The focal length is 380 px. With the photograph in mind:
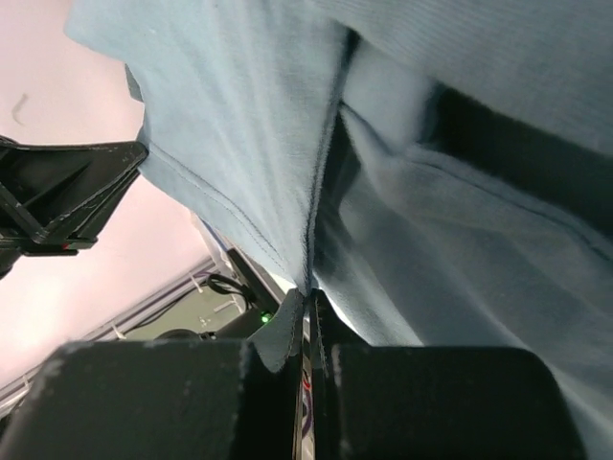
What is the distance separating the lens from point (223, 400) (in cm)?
3.2

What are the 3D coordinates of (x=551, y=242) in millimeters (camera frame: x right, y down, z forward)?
(49, 2, 69)

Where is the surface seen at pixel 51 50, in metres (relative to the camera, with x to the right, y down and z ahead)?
(-0.264, -0.194, 0.379)

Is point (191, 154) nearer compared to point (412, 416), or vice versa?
point (412, 416)

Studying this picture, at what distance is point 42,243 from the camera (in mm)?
248

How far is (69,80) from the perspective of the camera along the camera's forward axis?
40.7cm

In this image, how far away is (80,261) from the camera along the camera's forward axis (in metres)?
0.553

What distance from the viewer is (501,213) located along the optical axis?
0.073 m

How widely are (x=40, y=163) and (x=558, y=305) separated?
1.000 ft

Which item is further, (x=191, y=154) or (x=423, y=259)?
(x=191, y=154)

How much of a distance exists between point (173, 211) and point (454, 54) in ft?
1.927

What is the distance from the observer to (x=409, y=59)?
71mm

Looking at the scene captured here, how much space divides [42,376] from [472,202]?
7.7 centimetres

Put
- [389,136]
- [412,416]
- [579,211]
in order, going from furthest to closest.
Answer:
[389,136] > [579,211] > [412,416]

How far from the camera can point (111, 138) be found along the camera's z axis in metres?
0.480

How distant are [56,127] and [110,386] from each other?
50.4cm

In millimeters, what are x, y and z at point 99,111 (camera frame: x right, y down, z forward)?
(-251, -152, 448)

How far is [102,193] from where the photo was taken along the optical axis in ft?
0.831

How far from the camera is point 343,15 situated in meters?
0.076

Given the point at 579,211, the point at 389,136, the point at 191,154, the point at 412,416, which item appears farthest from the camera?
the point at 191,154

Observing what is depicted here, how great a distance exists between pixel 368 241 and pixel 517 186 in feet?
0.192

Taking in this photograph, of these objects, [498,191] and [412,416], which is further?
[498,191]
